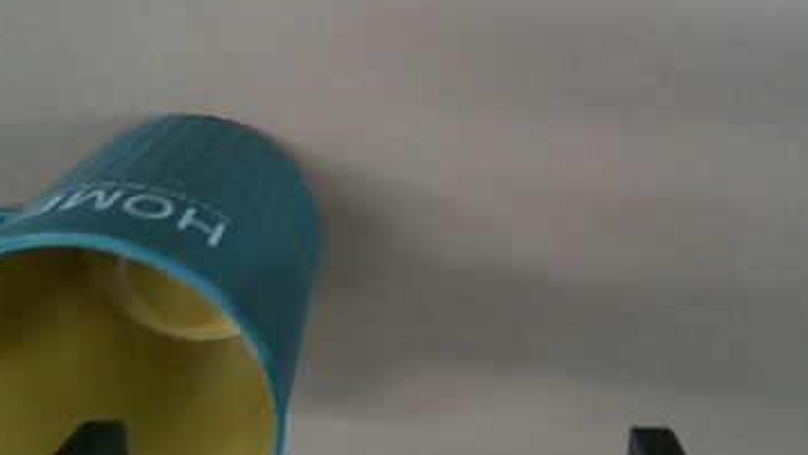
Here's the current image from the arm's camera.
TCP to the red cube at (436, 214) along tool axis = red cube not visible
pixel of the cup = (112, 340)
